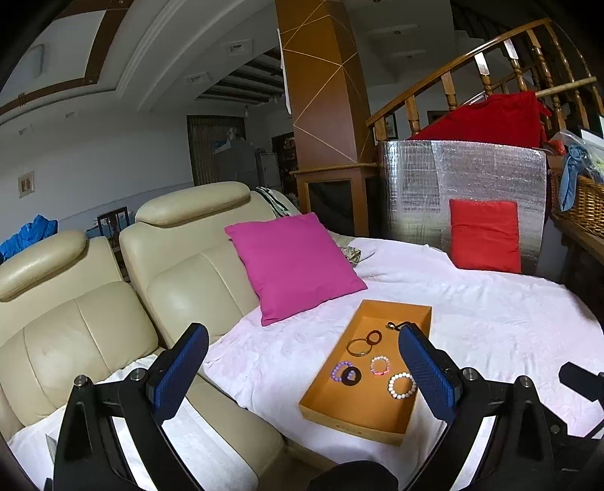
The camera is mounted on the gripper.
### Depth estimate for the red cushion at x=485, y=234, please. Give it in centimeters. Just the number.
85.8

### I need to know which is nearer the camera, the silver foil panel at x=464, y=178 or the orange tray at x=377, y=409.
orange tray

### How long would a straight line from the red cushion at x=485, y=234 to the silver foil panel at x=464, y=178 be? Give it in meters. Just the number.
0.324

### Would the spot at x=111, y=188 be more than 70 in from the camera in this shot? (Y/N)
Y

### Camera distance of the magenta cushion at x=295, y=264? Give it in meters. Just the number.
0.752

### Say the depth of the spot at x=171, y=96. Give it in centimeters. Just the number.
278.2

